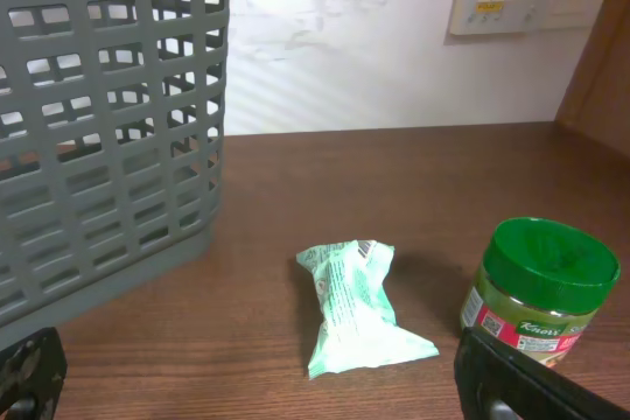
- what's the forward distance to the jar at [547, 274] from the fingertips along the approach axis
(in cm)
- 11 centimeters
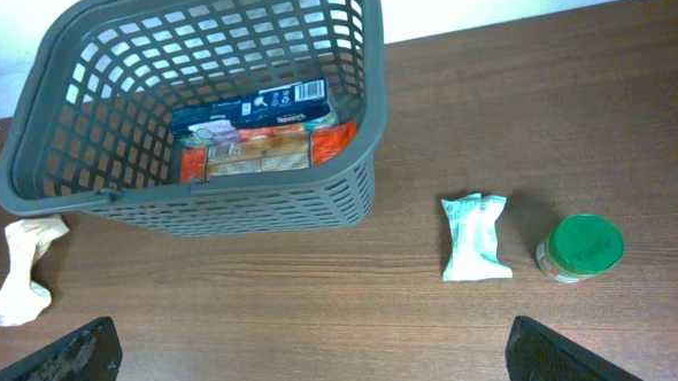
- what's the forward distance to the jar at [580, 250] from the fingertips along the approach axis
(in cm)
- 28 centimeters
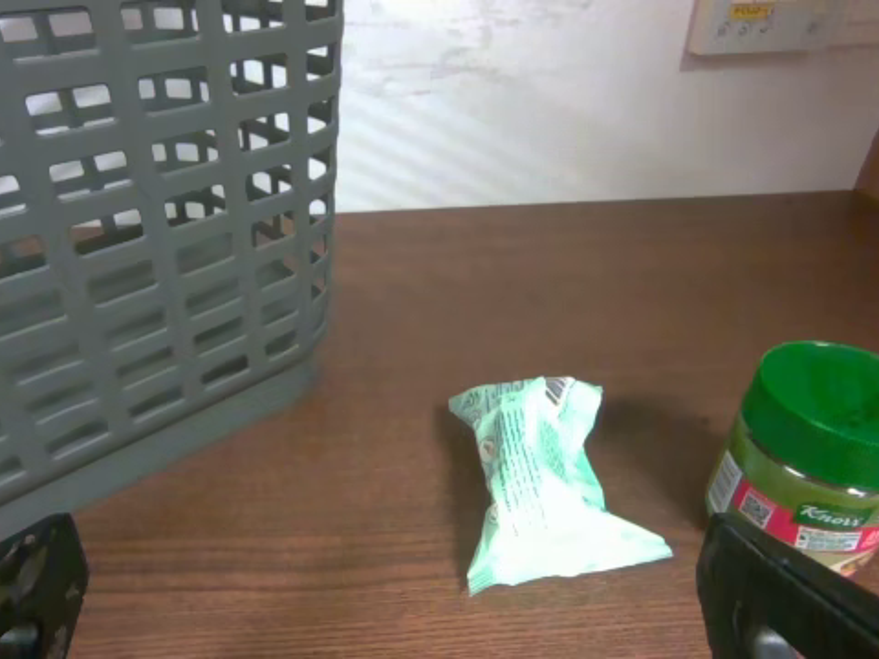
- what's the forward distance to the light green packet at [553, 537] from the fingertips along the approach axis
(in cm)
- 12 centimeters
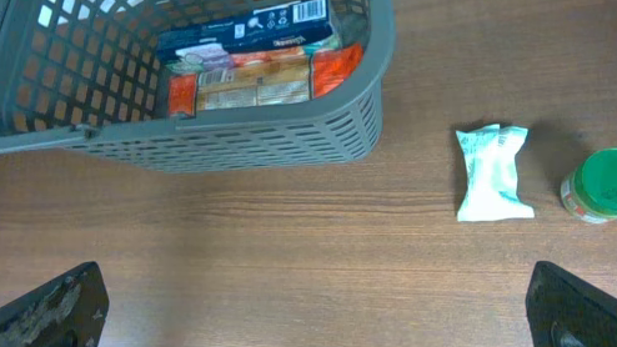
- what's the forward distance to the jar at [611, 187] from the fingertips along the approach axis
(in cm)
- 27 centimeters
